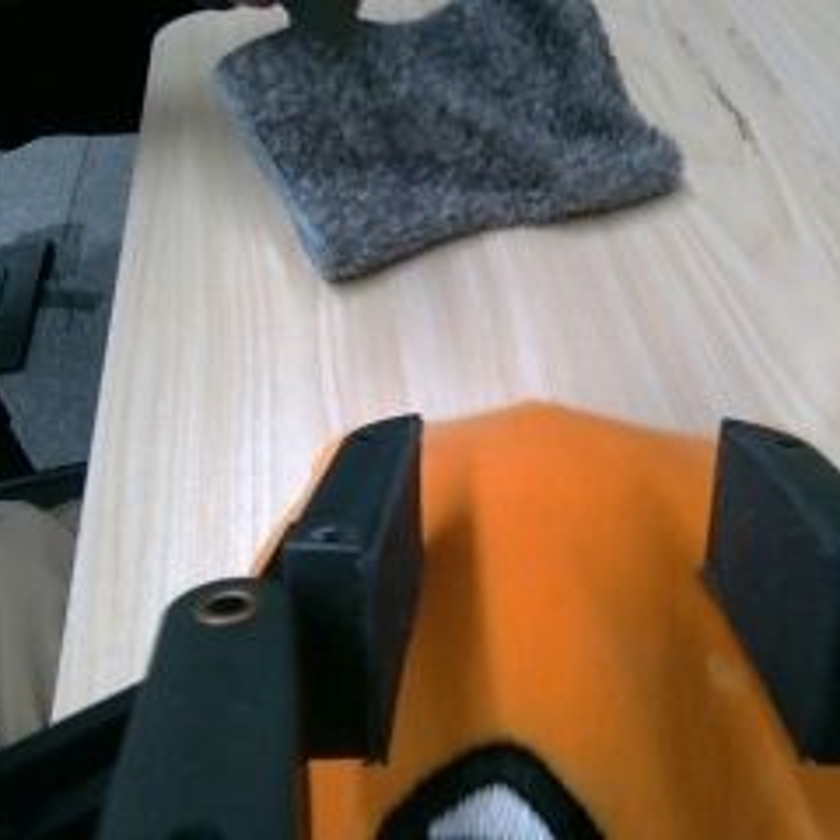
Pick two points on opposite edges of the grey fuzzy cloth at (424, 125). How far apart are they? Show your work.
Physical size ≈ 14.0 cm
Endpoints: (268, 167), (616, 74)
Size in the image = √((616 - 268)² + (167 - 74)²) = 360 px
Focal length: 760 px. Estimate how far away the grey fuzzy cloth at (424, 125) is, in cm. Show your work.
Distance = focal length × physical size / size in the image = 760 × 14.0 / 360 = 29.6 cm
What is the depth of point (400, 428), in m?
0.097
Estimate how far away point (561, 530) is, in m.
0.106
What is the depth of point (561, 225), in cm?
29.4
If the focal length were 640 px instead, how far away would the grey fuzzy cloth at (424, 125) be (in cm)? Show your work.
Distance = focal length × physical size / size in the image = 640 × 14.0 / 360 = 24.9 cm
